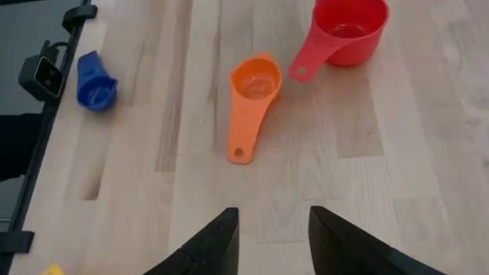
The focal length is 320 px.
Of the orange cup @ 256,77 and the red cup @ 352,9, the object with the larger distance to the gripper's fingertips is the red cup.
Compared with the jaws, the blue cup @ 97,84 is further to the left in the image.
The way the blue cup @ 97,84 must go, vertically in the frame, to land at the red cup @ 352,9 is up.
